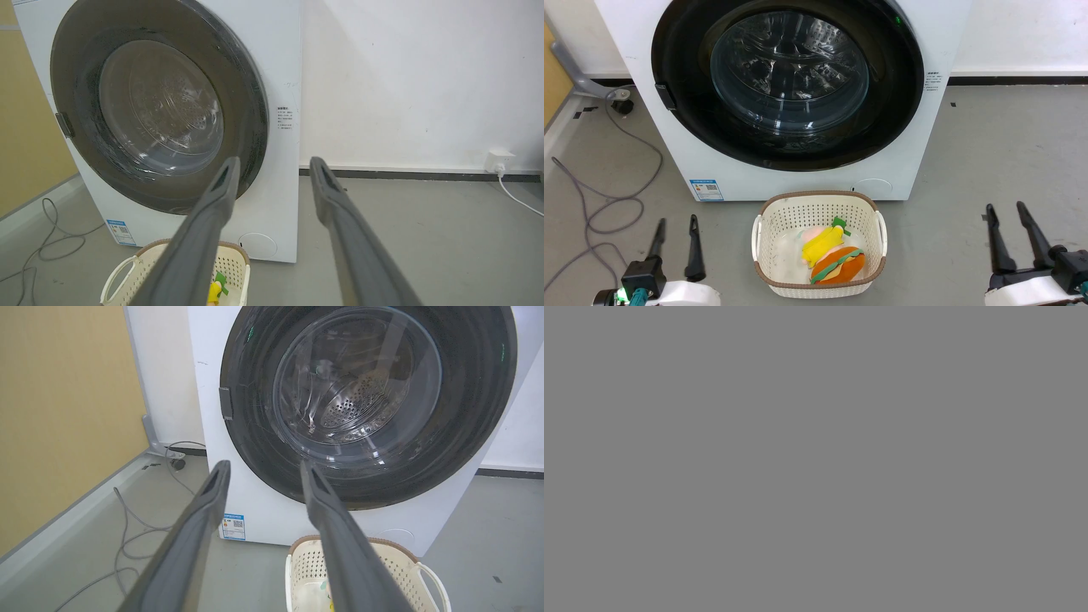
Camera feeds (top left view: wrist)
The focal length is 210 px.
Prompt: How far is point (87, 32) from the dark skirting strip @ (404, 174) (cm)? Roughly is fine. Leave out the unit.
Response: 121

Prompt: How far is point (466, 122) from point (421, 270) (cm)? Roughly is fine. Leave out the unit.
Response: 67

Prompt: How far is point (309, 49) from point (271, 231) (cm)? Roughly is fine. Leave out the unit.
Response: 68

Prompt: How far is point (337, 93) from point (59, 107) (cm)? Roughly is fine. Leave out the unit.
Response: 87

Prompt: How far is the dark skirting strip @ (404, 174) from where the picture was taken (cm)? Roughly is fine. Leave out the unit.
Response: 99

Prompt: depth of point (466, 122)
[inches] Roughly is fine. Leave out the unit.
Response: 34

